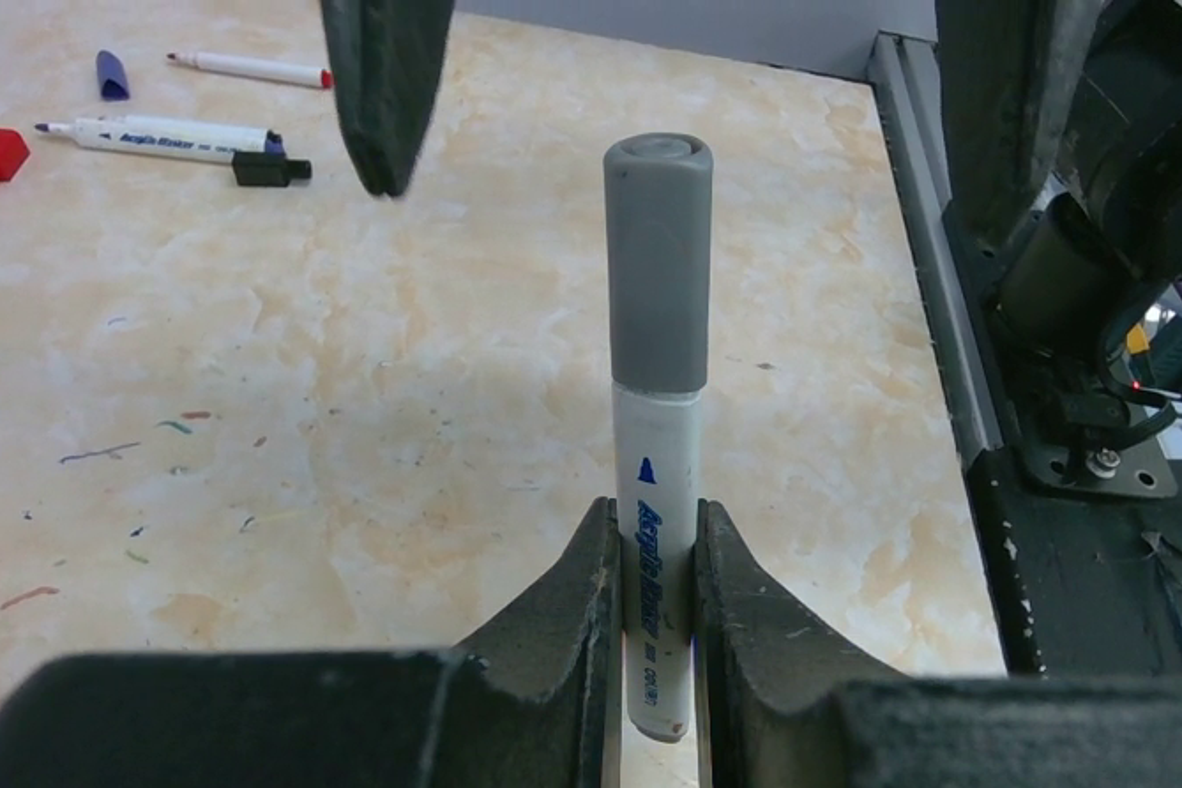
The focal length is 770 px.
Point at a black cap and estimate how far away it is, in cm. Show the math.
Pixel: (260, 168)
Edges: (234, 169), (311, 169)
Size in pixels = 311 - 234 = 77 px
Physical size: about 3.5 cm
Depth = focal length * physical size / size in pixels = 770 * 3.5 / 77 = 35.0 cm
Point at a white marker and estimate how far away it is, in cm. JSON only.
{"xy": [656, 166], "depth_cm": 8.2}
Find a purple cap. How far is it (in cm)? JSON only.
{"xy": [110, 69], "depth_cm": 39.1}
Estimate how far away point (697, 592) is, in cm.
11.3
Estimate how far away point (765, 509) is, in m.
0.298
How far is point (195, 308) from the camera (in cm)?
31.6
